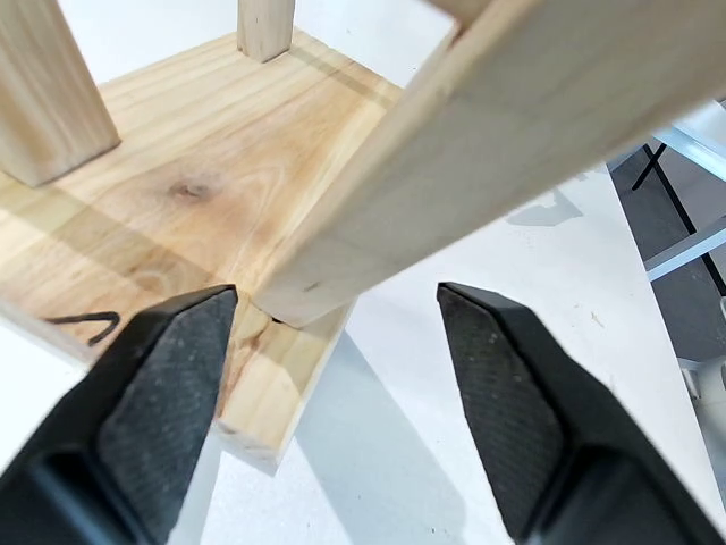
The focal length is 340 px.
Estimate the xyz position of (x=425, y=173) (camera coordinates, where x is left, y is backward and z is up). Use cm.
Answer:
(-1.1, -5.7, 1.8)

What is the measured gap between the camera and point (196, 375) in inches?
3.30

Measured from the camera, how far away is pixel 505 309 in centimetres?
7.9

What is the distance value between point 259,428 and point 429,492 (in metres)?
0.108

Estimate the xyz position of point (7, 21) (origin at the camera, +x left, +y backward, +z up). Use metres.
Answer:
(0.098, -0.090, 0.074)

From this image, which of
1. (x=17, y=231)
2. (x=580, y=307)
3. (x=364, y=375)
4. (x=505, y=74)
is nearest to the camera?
(x=505, y=74)

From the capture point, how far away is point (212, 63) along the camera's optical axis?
0.711ft

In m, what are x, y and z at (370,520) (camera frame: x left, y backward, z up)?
(-0.006, -0.161, -0.110)

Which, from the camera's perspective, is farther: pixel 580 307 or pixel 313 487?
pixel 580 307

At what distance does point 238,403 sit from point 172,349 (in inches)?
2.06

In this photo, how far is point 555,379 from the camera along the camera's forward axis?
0.207 ft

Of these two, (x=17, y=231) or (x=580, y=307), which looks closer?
(x=17, y=231)

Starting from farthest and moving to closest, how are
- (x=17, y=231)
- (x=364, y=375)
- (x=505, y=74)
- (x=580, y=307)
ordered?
1. (x=580, y=307)
2. (x=364, y=375)
3. (x=17, y=231)
4. (x=505, y=74)

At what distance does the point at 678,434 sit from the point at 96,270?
0.361m

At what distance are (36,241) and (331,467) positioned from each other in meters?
0.152

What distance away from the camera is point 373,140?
2.63 inches

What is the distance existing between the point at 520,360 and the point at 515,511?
3.1cm

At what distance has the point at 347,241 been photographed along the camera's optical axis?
7.6cm

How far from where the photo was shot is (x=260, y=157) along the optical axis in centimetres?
17.9

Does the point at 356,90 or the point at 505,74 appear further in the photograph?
the point at 356,90

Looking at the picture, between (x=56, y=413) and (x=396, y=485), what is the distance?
156 millimetres

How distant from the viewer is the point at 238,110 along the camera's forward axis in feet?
0.641

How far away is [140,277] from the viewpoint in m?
0.124
